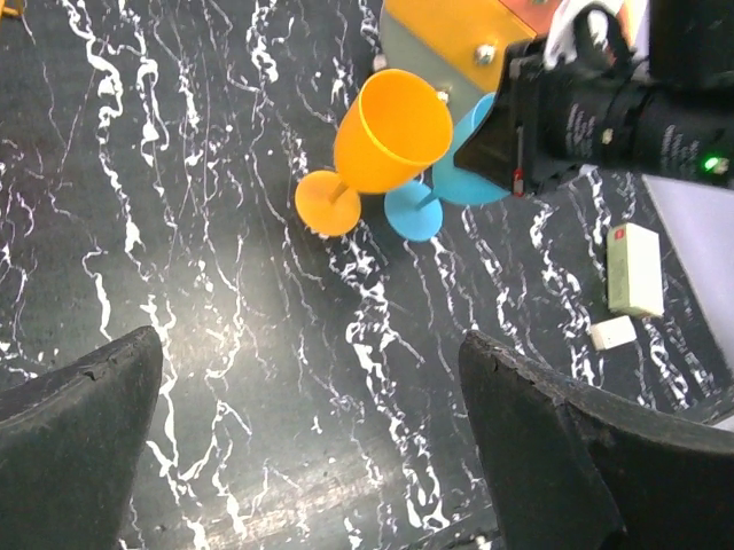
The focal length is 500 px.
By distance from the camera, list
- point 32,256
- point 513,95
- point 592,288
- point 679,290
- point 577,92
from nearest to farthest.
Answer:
point 577,92
point 513,95
point 32,256
point 592,288
point 679,290

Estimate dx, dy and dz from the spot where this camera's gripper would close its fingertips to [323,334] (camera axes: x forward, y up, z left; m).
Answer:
(0.340, -0.039, 0.026)

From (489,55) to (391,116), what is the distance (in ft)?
0.430

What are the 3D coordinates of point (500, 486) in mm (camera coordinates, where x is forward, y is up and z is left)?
(118, -49, -31)

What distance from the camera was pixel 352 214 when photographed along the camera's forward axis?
53.8cm

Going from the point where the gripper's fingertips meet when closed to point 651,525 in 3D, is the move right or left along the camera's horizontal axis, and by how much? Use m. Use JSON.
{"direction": "right", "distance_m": 0.054}

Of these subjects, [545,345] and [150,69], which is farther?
[545,345]

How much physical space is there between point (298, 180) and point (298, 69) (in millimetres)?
143

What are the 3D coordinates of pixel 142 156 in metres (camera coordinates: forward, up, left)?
(0.459, 0.115, 0.217)

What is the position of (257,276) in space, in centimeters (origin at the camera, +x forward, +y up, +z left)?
(47.5, -0.2, 10.7)

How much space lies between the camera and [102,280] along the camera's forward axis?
0.412m

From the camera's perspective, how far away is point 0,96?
1.367 ft

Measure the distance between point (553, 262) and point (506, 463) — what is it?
0.571 m

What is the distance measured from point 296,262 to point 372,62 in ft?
0.944

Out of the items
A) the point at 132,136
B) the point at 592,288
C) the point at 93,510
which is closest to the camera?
the point at 93,510

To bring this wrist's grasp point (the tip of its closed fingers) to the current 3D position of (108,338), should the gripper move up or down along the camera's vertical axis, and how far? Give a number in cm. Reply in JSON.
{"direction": "down", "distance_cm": 3.5}

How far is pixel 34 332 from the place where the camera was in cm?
37.9

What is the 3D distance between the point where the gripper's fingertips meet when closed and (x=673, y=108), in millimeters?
244

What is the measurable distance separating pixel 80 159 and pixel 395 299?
337mm

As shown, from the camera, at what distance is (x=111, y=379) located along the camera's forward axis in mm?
107

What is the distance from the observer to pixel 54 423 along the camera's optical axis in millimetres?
83

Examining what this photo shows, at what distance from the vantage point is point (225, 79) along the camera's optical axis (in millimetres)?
521

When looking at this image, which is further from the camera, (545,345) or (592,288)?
(592,288)

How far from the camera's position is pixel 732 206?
0.725 m

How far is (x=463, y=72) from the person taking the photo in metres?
0.531

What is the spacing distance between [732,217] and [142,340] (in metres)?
0.826

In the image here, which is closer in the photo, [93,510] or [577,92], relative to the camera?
[93,510]
